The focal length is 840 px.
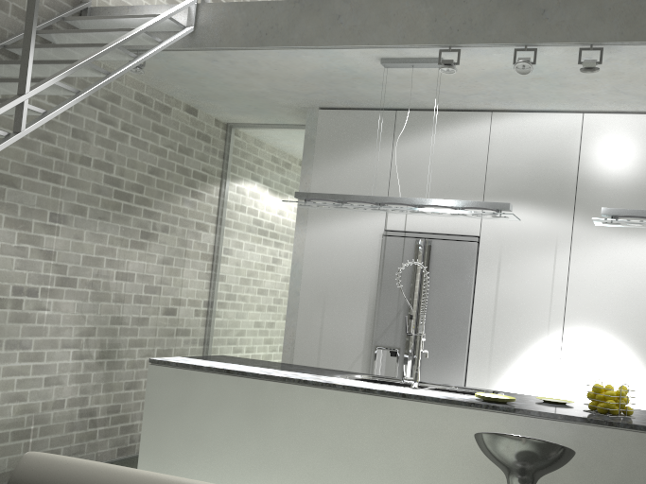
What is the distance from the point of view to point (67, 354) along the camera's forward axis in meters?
6.05

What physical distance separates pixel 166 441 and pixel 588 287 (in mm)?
3124

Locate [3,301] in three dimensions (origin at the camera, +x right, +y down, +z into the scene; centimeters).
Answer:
(-205, 38, 545)

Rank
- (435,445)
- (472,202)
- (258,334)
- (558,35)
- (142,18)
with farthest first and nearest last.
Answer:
(258,334), (142,18), (472,202), (558,35), (435,445)

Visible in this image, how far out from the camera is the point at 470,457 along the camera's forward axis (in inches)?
168

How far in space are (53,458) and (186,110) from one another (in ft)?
14.7

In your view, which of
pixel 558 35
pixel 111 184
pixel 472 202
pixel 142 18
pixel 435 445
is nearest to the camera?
pixel 435 445

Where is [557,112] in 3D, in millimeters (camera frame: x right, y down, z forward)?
(1744, -965, 6228)

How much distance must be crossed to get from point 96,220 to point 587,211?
11.8 ft

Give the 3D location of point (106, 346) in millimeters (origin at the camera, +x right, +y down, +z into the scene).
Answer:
(-1658, 803, 6462)

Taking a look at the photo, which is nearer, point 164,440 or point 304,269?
point 164,440

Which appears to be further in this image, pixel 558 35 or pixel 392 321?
pixel 392 321

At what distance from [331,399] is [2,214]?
2462 mm

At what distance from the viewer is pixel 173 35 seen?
216 inches

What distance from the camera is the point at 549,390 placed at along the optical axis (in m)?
5.97

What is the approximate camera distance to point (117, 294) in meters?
6.56

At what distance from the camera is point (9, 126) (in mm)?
5429

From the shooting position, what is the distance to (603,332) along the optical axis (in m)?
5.88

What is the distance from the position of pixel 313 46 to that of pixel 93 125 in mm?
1859

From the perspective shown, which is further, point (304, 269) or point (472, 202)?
point (304, 269)

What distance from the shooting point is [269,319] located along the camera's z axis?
7593mm

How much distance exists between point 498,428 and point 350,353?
245 cm

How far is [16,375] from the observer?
559 cm
